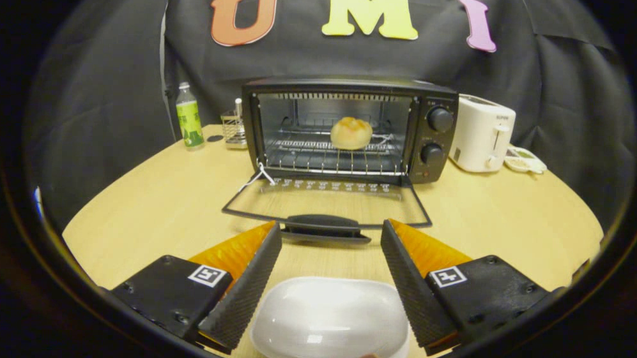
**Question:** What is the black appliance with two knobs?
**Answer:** It is a toaster oven.

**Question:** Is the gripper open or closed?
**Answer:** The gripper is open.

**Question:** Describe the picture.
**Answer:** A gripper faces a light wooden table with an open black appliance holding a bread roll, a white dish in front, and a bottle and a white appliance to the sides.

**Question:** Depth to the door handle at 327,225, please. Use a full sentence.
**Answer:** From the lens, the door handle at 327,225 is about 217mm away.

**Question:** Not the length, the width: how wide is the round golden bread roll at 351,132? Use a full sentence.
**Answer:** The physical width of the round golden bread roll at 351,132 comes out to 66mm.

